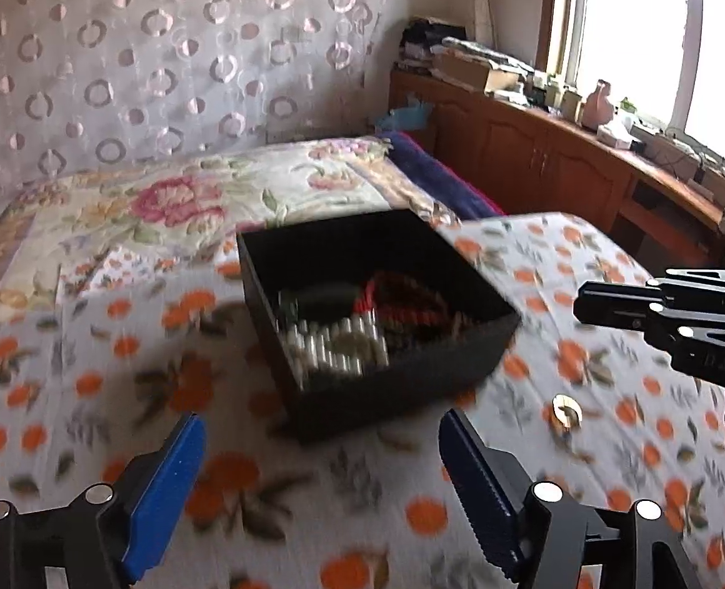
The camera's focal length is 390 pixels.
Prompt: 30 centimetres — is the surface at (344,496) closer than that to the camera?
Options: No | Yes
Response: Yes

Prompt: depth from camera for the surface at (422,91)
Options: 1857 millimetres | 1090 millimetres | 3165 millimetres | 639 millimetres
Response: 1857 millimetres

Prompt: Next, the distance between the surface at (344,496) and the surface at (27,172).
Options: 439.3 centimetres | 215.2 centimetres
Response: 215.2 centimetres

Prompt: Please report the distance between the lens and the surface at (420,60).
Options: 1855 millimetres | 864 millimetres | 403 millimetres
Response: 1855 millimetres

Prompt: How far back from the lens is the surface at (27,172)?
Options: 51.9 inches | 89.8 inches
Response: 51.9 inches

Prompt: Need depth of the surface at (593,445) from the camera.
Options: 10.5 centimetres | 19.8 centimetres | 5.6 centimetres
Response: 19.8 centimetres

